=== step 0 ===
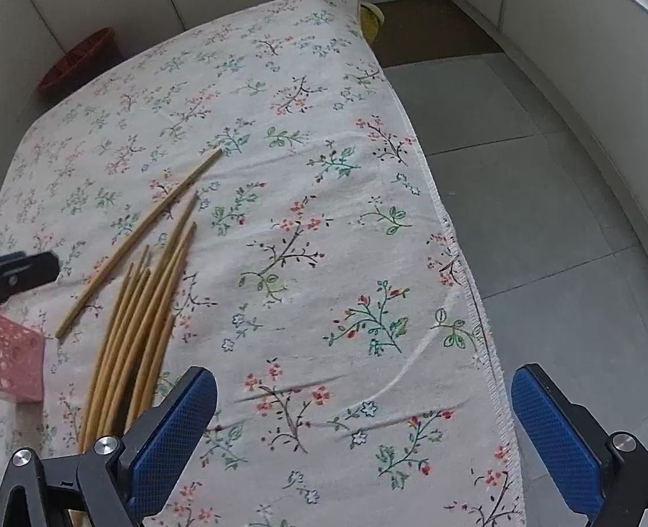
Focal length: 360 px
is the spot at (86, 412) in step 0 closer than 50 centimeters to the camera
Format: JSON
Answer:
{"value": true}
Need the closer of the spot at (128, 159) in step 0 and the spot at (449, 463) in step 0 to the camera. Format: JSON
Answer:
{"value": "spot at (449, 463) in step 0"}
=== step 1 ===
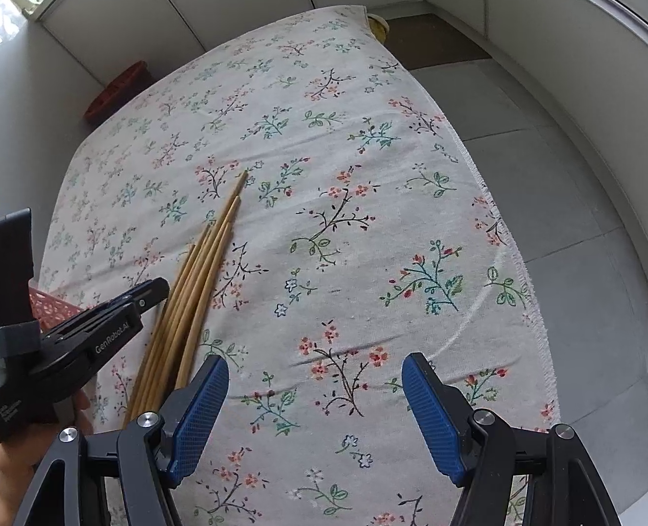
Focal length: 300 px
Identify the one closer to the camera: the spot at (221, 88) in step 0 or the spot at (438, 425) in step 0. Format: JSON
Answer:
{"value": "spot at (438, 425) in step 0"}
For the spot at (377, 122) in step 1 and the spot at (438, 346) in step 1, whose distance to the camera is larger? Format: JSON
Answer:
{"value": "spot at (377, 122) in step 1"}
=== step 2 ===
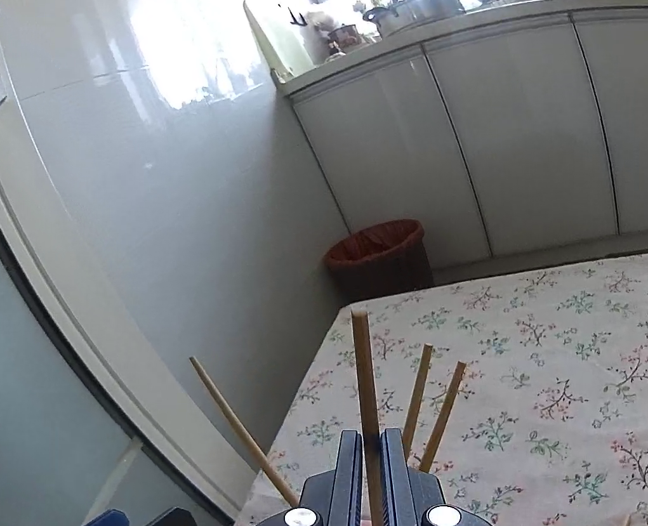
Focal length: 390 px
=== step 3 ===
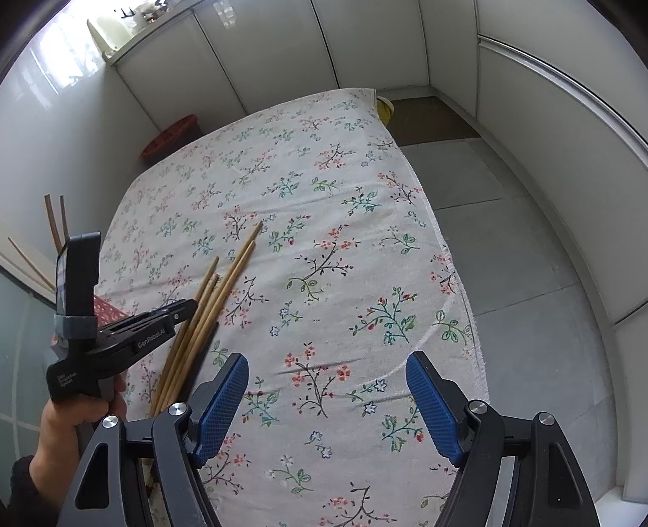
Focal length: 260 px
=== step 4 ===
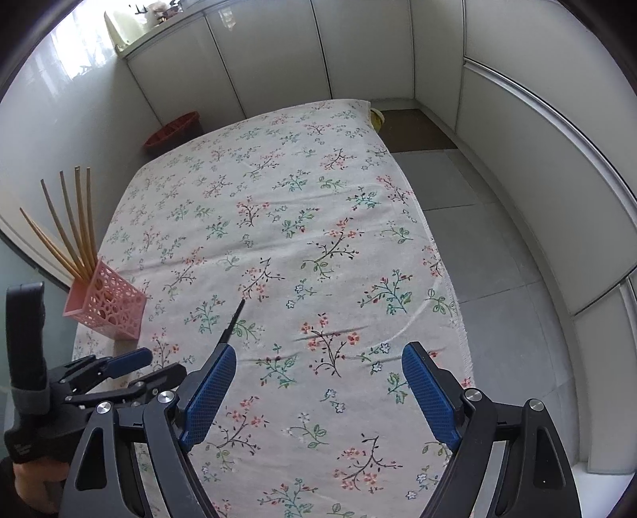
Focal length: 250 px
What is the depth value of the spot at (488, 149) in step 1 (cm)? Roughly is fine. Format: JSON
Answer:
{"value_cm": 55}
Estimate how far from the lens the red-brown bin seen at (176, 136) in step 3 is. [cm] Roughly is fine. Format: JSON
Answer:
{"value_cm": 71}
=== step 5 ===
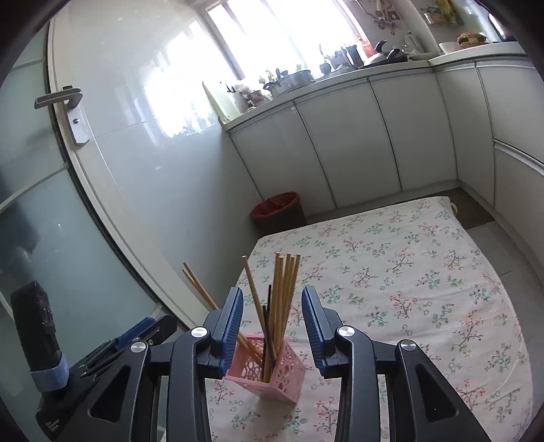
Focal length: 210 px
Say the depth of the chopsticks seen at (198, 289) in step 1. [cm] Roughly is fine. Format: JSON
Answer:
{"value_cm": 22}
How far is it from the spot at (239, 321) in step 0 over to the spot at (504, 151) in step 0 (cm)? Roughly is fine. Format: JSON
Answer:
{"value_cm": 62}
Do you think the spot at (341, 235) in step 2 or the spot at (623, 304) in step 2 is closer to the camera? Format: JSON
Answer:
{"value": "spot at (623, 304) in step 2"}
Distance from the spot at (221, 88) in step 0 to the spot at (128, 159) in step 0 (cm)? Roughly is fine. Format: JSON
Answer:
{"value_cm": 13}
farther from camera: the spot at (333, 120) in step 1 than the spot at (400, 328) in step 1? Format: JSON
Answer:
{"value": true}
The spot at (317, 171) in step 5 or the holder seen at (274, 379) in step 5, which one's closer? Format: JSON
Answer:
{"value": "holder seen at (274, 379) in step 5"}
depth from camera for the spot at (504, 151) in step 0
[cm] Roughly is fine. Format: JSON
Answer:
{"value_cm": 61}
